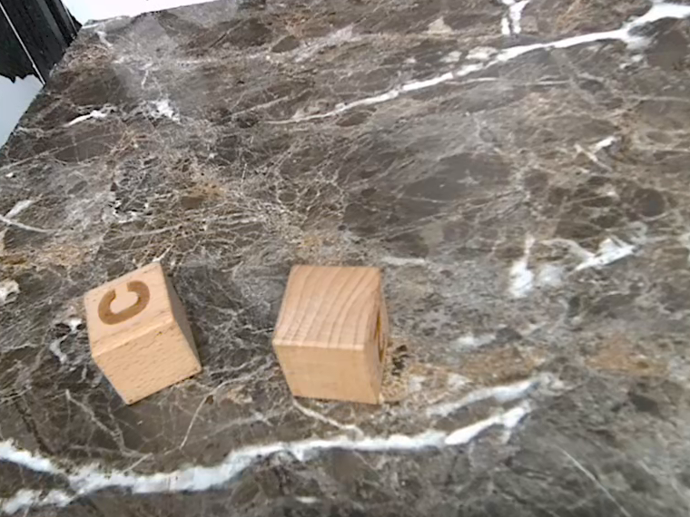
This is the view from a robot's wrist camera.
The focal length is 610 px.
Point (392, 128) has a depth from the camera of 286 mm.
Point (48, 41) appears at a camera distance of 443 mm.
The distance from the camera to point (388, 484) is 178 mm.
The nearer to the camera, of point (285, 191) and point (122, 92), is point (285, 191).
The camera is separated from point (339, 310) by 184 mm.
